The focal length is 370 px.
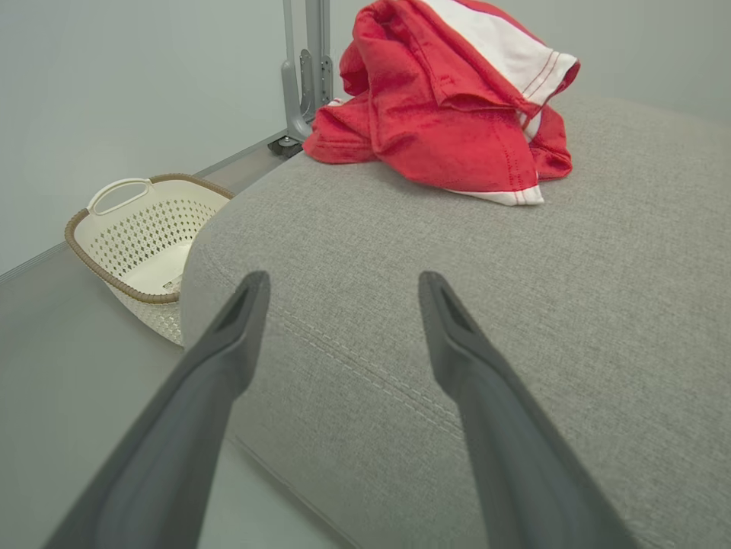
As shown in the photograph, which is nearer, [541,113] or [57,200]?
[541,113]

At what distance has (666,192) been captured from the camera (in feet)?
0.918

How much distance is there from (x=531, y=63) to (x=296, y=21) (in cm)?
80.7

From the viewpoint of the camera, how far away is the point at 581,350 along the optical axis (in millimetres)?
200

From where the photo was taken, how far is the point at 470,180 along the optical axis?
25.9 cm

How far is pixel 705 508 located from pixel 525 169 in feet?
0.655

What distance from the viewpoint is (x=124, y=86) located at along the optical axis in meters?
0.585

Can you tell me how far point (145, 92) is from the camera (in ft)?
2.038

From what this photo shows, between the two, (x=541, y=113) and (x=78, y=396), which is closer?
(x=541, y=113)

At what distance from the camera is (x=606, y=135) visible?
344 mm

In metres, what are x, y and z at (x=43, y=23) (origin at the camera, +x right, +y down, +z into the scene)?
(-0.452, -0.354, 0.455)

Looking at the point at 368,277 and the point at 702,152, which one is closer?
the point at 368,277

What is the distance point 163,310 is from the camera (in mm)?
453

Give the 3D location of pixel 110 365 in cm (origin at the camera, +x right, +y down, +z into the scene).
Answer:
(-34.8, 12.5, 48.0)

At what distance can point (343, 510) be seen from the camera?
9.75 inches

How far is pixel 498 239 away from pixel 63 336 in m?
0.599

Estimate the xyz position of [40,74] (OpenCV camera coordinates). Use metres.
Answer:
(-0.471, -0.292, 0.477)

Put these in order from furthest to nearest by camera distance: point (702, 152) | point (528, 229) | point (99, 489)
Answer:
1. point (702, 152)
2. point (528, 229)
3. point (99, 489)

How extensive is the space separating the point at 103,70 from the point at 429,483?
2.379 feet

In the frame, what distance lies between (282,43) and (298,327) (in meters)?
0.867

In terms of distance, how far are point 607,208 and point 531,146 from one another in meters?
0.070

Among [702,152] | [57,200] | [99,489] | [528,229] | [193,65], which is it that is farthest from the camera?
[193,65]

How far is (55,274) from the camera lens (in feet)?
1.932
